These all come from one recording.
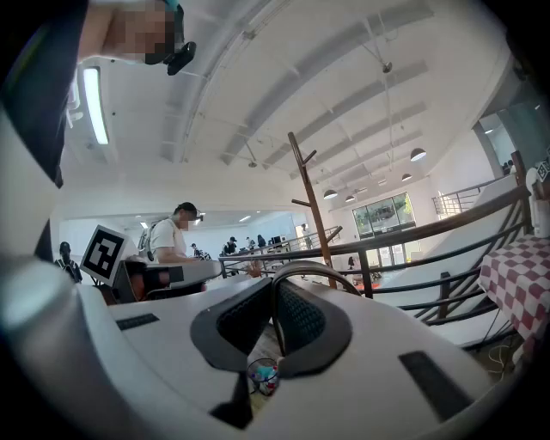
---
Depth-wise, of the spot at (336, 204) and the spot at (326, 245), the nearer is the spot at (326, 245).
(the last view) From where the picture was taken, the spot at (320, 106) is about 7.9 ft away.
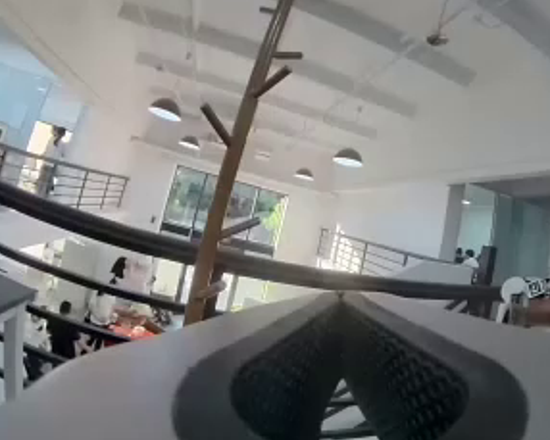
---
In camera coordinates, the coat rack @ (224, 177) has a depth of 1.7 ft.
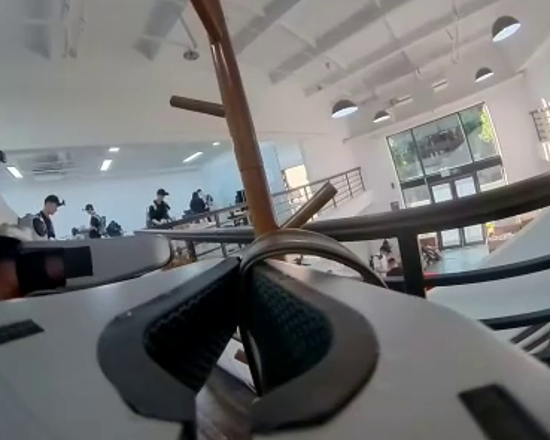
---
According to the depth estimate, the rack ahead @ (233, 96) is 0.8 ft from the camera.
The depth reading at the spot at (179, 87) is 10.1 ft.
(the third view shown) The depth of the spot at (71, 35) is 4.4 ft.
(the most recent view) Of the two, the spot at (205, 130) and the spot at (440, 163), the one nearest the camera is the spot at (205, 130).
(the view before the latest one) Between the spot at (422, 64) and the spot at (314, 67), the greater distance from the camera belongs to the spot at (314, 67).
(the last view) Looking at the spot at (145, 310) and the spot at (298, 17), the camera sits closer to the spot at (145, 310).
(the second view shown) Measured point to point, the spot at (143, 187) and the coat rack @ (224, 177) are 22.5 ft apart.
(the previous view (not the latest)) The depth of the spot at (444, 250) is 13.1 ft.
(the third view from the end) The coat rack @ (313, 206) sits 1.8 ft from the camera.
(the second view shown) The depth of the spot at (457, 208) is 13.3 ft.
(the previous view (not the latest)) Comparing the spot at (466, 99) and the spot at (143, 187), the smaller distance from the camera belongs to the spot at (466, 99).
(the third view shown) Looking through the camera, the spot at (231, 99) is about 0.8 ft away.
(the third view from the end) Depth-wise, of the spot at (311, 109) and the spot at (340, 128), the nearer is the spot at (311, 109).
